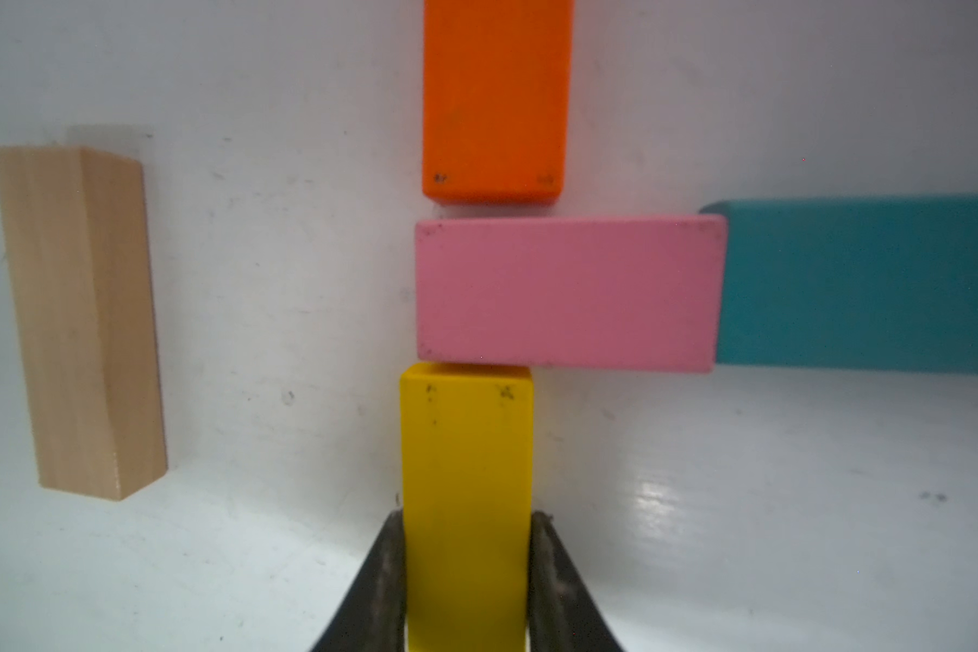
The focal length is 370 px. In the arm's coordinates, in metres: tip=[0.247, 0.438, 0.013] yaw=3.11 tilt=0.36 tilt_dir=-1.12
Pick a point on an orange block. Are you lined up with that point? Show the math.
Orange block: at (494, 101)
Where the gripper would land: (478, 536)
Offset right in the image ~ 0.003 m
Offset up in the image ~ 0.093 m
Image right, in the arm's axes = (cos(yaw), sin(yaw)) = (cos(3.11), sin(3.11)) = (-1.000, 0.032)
Image up, in the arm's axes = (-sin(yaw), cos(yaw)) = (-0.032, -1.000)
Move = offset right * image right + offset up * image up = 0.003 * (-1.000, 0.032) + 0.093 * (-0.032, -1.000) = (-0.006, -0.093) m
Goal = tip + move = (0.247, 0.438) + (-0.006, -0.093) = (0.241, 0.345) m
Length of the move = sqrt((-0.006)**2 + (-0.093)**2) = 0.093 m
Lined up (within 0.02 m)? 0.093 >= 0.02, so no
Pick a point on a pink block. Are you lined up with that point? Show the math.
Pink block: at (564, 294)
Where the gripper would land: (478, 536)
Offset right in the image ~ 0.017 m
Offset up in the image ~ 0.059 m
Image right, in the arm's axes = (cos(yaw), sin(yaw)) = (cos(3.11), sin(3.11)) = (-1.000, 0.032)
Image up, in the arm's axes = (-sin(yaw), cos(yaw)) = (-0.032, -1.000)
Move = offset right * image right + offset up * image up = 0.017 * (-1.000, 0.032) + 0.059 * (-0.032, -1.000) = (-0.019, -0.058) m
Goal = tip + move = (0.247, 0.438) + (-0.019, -0.058) = (0.228, 0.380) m
Length of the move = sqrt((-0.019)**2 + (-0.058)**2) = 0.061 m
Lined up (within 0.02 m)? 0.061 >= 0.02, so no
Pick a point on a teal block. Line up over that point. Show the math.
Teal block: at (852, 283)
Where the gripper would land: (478, 536)
Offset right in the image ~ 0.066 m
Offset up in the image ~ 0.061 m
Image right, in the arm's axes = (cos(yaw), sin(yaw)) = (cos(3.11), sin(3.11)) = (-1.000, 0.032)
Image up, in the arm's axes = (-sin(yaw), cos(yaw)) = (-0.032, -1.000)
Move = offset right * image right + offset up * image up = 0.066 * (-1.000, 0.032) + 0.061 * (-0.032, -1.000) = (-0.068, -0.059) m
Goal = tip + move = (0.247, 0.438) + (-0.068, -0.059) = (0.179, 0.379) m
Length of the move = sqrt((-0.068)**2 + (-0.059)**2) = 0.090 m
Lined up to begin with (within 0.02 m)? 0.090 >= 0.02, so no
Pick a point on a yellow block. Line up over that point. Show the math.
Yellow block: at (466, 446)
Where the gripper would land: (478, 536)
Offset right in the image ~ -0.002 m
Offset up in the image ~ 0.028 m
Image right, in the arm's axes = (cos(yaw), sin(yaw)) = (cos(3.11), sin(3.11)) = (-1.000, 0.032)
Image up, in the arm's axes = (-sin(yaw), cos(yaw)) = (-0.032, -1.000)
Move = offset right * image right + offset up * image up = -0.002 * (-1.000, 0.032) + 0.028 * (-0.032, -1.000) = (0.001, -0.028) m
Goal = tip + move = (0.247, 0.438) + (0.001, -0.028) = (0.248, 0.410) m
Length of the move = sqrt(0.001**2 + (-0.028)**2) = 0.028 m
Lined up to begin with (within 0.02 m)? 0.028 >= 0.02, so no
